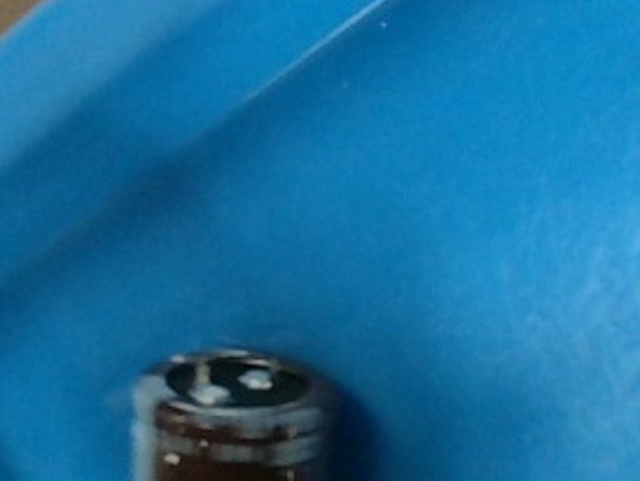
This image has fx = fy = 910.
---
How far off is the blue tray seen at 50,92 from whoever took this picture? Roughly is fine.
11 centimetres.
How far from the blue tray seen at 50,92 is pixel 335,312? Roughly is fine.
6 centimetres.
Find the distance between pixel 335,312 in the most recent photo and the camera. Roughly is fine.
14 centimetres.
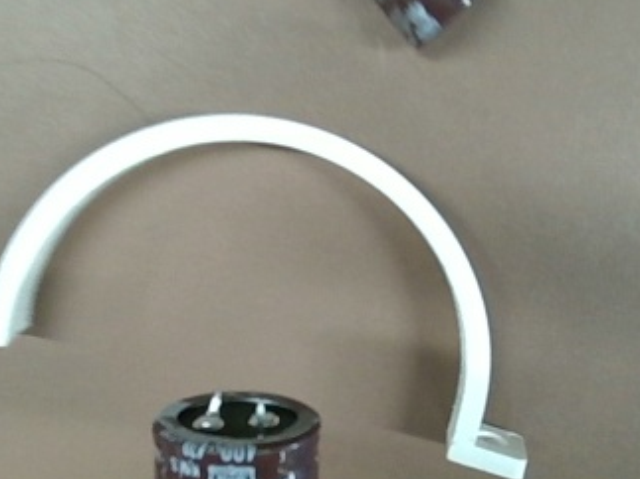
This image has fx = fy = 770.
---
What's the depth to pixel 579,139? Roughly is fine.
25 centimetres.
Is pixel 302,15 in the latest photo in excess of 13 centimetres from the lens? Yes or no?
Yes.
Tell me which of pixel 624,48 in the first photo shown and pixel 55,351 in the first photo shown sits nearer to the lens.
Pixel 624,48 in the first photo shown.
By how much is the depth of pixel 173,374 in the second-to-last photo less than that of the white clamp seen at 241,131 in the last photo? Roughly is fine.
10 centimetres.
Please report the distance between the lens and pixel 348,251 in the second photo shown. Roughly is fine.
26 centimetres.
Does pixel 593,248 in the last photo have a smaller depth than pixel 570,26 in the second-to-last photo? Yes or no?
No.
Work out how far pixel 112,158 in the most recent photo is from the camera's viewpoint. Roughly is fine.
23 centimetres.
